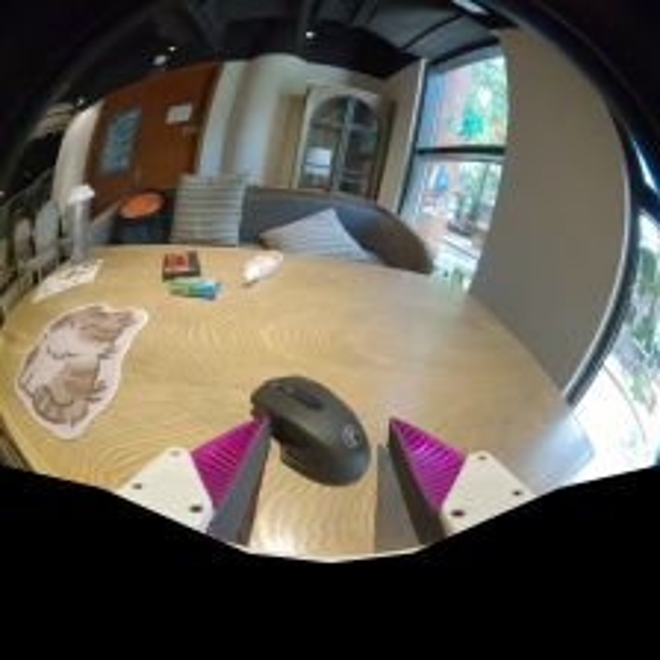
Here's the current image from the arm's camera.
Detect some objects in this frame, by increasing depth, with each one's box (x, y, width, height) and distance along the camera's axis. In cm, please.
1. black computer mouse: [250, 377, 121, 109], 16.5 cm
2. blue green small package: [171, 277, 50, 24], 36.6 cm
3. black red box: [162, 250, 38, 30], 42.7 cm
4. white glue bottle: [242, 250, 41, 36], 48.4 cm
5. black orange trash bin: [118, 192, 47, 53], 97.2 cm
6. striped pillow: [171, 174, 77, 74], 119.8 cm
7. striped pillow: [259, 209, 112, 53], 127.2 cm
8. gray sofa: [91, 186, 342, 88], 137.7 cm
9. glass door cabinet: [295, 82, 97, 118], 188.1 cm

